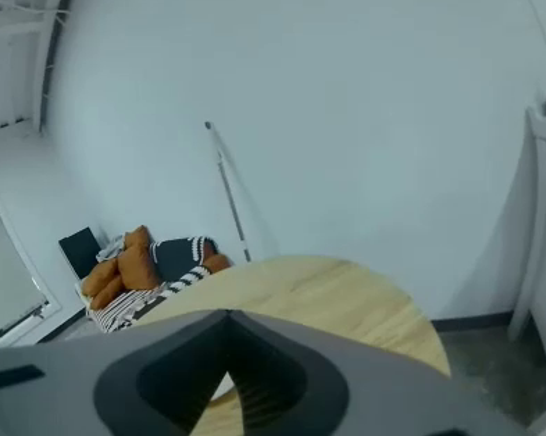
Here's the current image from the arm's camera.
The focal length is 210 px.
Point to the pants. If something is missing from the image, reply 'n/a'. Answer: n/a
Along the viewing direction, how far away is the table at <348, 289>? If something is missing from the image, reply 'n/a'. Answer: About 325 mm.
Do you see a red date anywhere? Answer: no
